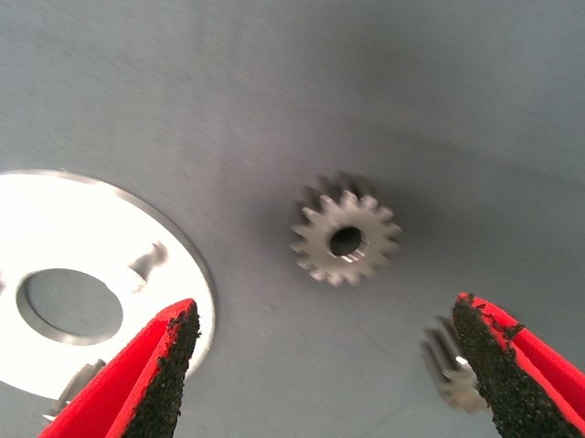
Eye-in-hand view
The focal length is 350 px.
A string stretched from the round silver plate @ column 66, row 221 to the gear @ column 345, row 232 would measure 12.2 cm.
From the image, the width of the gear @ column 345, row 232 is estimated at 4.3 cm.
